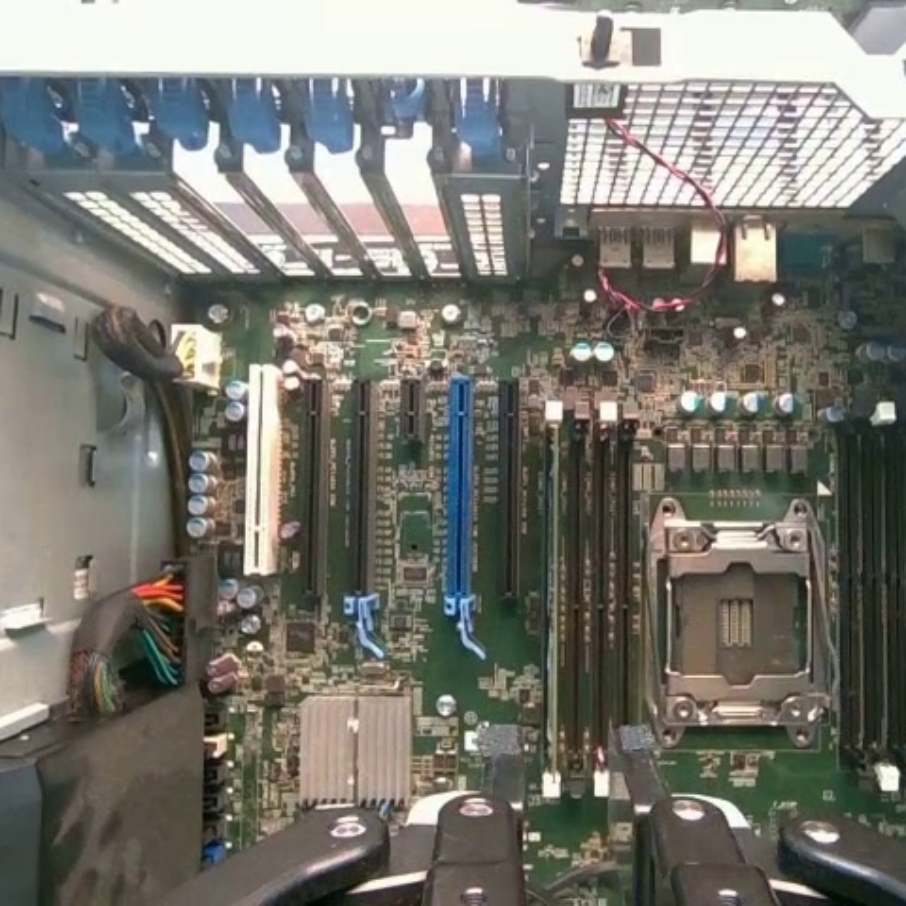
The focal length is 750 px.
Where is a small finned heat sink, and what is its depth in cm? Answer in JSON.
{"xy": [355, 746], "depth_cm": 30.3}
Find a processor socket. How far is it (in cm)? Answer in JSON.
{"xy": [738, 606], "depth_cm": 31.2}
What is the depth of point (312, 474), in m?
0.307
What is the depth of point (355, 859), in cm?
9.1
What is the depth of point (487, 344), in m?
0.320
